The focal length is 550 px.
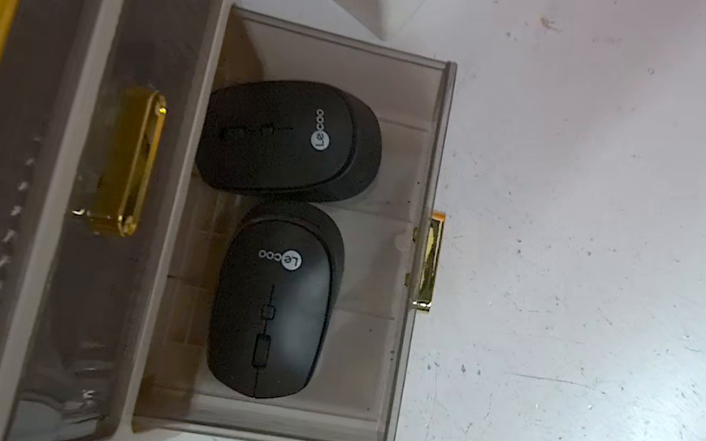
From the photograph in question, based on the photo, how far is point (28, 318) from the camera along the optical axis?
177mm

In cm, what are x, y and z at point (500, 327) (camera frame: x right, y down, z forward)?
(8.9, 6.1, 31.4)

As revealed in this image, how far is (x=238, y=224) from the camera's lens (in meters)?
0.333

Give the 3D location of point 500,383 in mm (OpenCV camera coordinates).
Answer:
(88, 91, 307)

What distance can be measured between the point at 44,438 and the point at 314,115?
0.185 meters

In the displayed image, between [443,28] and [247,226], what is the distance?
0.566 ft

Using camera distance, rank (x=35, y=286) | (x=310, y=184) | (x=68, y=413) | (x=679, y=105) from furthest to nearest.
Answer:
(x=679, y=105), (x=310, y=184), (x=68, y=413), (x=35, y=286)

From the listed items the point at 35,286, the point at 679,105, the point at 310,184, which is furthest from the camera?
the point at 679,105

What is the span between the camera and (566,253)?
1.050ft

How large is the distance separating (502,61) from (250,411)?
0.252m

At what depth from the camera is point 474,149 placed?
0.341 m

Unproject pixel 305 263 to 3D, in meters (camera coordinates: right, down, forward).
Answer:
(-0.023, 0.023, 0.301)

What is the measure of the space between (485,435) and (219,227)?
0.191 m

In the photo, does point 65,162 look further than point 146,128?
No

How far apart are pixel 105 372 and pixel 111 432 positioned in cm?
2.3

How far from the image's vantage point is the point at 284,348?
297mm

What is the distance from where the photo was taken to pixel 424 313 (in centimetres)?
32.0

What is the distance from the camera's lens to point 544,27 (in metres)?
0.355

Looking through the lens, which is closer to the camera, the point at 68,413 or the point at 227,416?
the point at 68,413

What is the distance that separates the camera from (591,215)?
1.062ft

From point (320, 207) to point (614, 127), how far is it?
19.3 cm

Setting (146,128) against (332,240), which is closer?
(146,128)

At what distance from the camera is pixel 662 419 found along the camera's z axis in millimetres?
291
